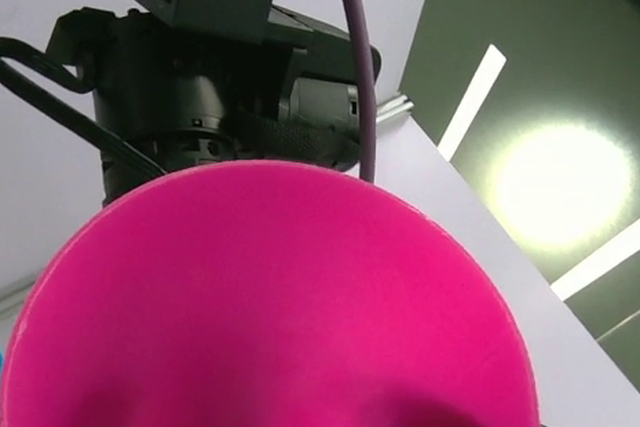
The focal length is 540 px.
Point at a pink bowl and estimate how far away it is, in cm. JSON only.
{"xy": [269, 419], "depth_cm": 9.7}
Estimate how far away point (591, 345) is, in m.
0.920
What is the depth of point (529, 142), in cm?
207.0
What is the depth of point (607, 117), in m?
2.058
